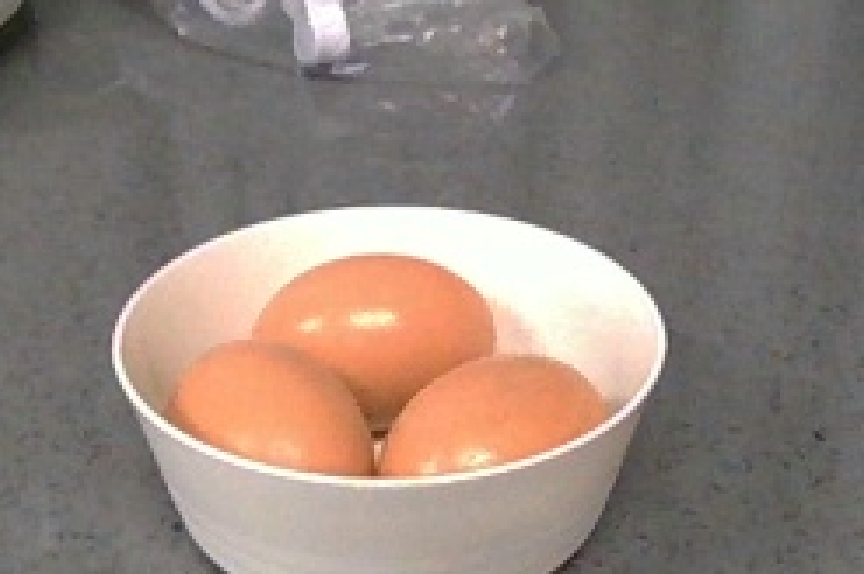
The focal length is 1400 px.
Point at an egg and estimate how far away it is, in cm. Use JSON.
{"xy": [491, 411], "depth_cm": 28.0}
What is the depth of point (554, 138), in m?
0.529
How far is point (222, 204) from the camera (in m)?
0.474
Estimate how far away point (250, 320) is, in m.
0.335
